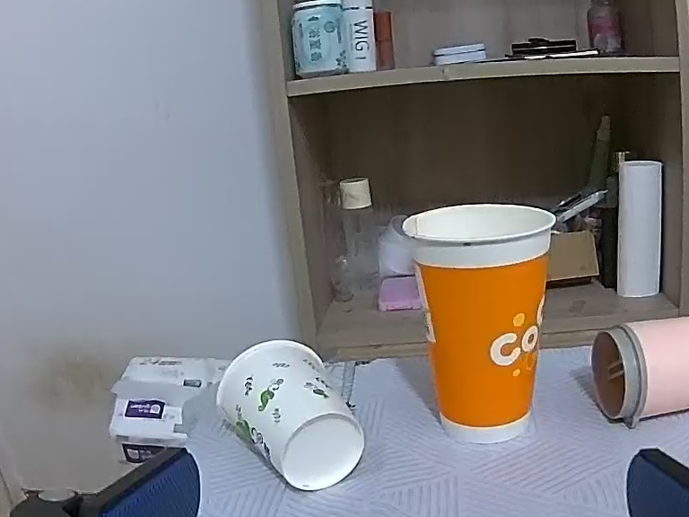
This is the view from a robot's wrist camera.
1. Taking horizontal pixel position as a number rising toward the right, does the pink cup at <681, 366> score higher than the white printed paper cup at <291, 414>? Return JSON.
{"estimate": "yes"}
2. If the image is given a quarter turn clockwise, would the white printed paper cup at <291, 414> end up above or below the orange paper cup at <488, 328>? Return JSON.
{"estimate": "above"}
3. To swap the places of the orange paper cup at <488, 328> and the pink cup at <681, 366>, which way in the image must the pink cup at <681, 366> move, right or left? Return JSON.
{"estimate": "left"}
